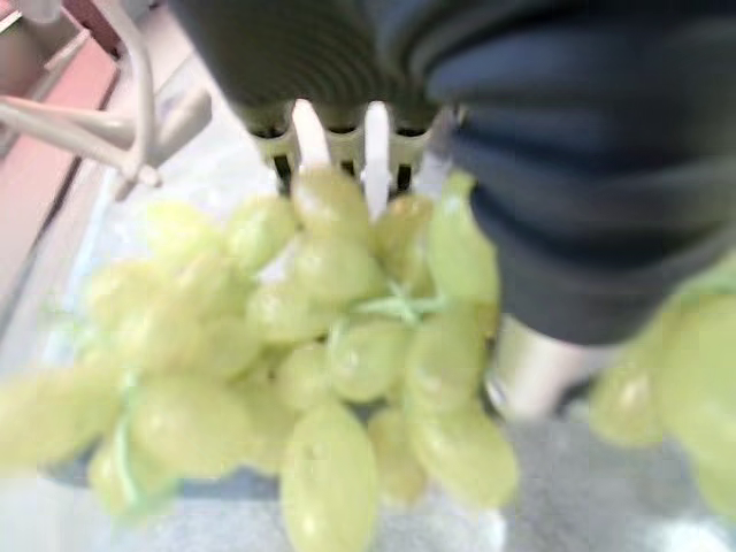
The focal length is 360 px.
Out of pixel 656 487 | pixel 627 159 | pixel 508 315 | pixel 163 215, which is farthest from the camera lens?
pixel 163 215

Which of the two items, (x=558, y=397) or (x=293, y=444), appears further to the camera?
(x=293, y=444)

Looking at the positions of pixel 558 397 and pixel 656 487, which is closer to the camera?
pixel 558 397

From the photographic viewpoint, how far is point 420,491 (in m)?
0.113

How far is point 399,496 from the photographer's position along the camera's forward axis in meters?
0.111

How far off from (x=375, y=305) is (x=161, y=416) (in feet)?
0.223

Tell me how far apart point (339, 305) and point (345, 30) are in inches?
2.66

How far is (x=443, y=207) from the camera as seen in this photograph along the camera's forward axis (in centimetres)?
9.6

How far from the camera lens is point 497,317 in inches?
3.38

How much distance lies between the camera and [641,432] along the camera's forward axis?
0.075m

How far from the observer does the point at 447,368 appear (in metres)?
0.092

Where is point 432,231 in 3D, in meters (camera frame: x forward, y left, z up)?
(0.102, -0.016, 0.019)

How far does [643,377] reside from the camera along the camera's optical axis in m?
0.070

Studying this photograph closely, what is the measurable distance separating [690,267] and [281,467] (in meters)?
0.112

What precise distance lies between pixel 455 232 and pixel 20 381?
0.415 ft

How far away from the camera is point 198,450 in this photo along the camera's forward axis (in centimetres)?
10.1

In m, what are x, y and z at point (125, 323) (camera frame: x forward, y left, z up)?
(0.112, 0.077, -0.008)
